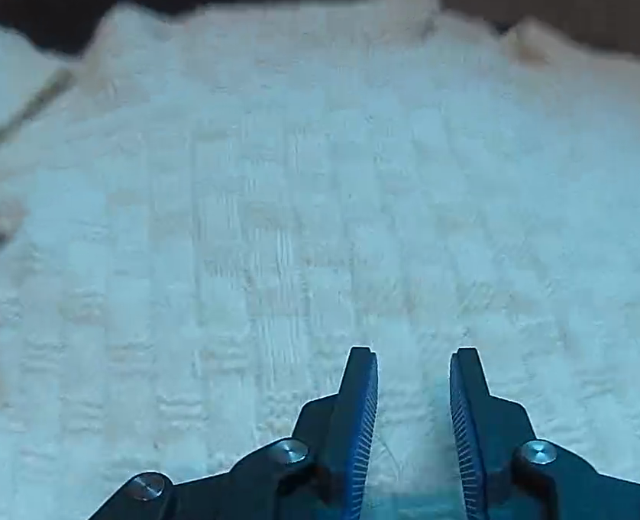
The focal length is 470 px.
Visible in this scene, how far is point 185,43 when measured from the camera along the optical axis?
0.248 m

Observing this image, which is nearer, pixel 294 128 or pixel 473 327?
pixel 473 327

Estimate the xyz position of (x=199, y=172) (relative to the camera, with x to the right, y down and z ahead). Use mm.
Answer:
(-53, -37, 197)

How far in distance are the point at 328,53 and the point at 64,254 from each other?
0.579ft

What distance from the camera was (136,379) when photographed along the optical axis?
14.4cm

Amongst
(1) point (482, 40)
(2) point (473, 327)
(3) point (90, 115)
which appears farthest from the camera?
(1) point (482, 40)

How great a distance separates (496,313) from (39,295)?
174 millimetres

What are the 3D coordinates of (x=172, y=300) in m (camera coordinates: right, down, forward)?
(-0.053, 0.015, 0.162)

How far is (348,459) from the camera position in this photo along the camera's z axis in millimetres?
82

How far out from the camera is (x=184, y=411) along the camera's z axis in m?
0.140

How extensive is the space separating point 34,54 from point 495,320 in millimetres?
293

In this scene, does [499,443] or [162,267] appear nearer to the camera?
[499,443]

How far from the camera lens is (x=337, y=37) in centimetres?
25.9

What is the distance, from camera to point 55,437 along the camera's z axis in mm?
129

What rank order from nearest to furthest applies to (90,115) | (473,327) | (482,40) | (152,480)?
1. (152,480)
2. (473,327)
3. (90,115)
4. (482,40)

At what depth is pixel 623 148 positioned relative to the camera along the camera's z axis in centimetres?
23.0

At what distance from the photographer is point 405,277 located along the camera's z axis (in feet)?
0.568

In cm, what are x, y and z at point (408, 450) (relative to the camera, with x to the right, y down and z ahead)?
(2.5, 6.0, 13.6)

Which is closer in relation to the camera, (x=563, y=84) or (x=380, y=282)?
(x=380, y=282)

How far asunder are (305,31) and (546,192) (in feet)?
0.549

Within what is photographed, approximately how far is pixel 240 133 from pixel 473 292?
0.413 ft

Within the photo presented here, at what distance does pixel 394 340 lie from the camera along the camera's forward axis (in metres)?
0.158

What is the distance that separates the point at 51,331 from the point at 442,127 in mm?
198
